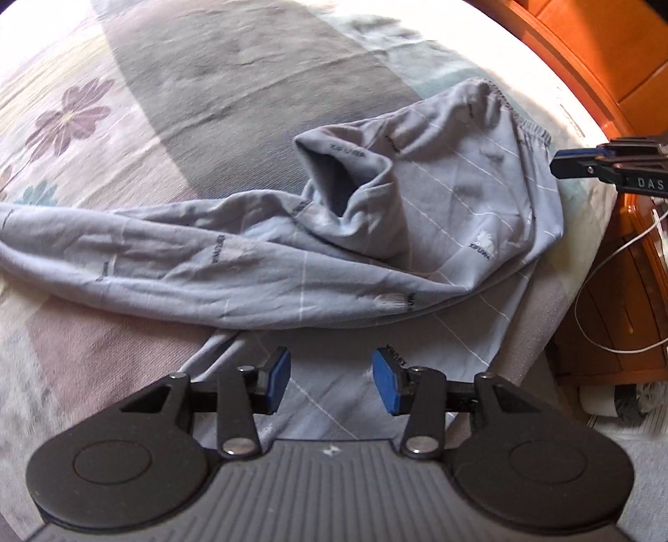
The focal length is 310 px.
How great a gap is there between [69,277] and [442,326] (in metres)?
0.264

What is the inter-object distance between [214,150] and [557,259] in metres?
0.346

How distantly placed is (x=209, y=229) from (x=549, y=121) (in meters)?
0.480

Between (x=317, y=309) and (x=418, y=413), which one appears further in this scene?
(x=317, y=309)

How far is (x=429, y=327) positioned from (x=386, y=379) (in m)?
0.107

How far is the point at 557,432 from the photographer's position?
53 millimetres

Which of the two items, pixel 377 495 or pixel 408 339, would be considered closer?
pixel 377 495

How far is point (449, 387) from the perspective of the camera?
0.096 metres

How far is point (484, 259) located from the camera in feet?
0.713

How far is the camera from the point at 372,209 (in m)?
0.173

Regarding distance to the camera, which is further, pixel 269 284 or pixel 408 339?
pixel 408 339

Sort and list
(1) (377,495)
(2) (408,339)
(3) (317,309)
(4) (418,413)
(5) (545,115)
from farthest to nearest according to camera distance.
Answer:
(5) (545,115)
(2) (408,339)
(3) (317,309)
(4) (418,413)
(1) (377,495)

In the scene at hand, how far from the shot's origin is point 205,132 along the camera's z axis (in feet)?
0.693

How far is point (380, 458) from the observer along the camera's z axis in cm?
5.4

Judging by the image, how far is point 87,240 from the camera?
0.162 m

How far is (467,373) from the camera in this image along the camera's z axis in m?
0.206

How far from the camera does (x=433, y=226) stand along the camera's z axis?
23.1 cm

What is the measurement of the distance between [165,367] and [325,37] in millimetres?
354

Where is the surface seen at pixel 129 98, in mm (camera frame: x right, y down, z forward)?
(-184, -168, 203)

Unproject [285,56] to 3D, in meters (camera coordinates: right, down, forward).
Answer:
(-0.045, -0.222, 0.247)

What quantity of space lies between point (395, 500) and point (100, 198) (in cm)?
25.1

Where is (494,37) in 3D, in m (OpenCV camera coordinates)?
(0.306, -0.457, 0.385)

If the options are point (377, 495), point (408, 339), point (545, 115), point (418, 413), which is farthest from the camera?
point (545, 115)
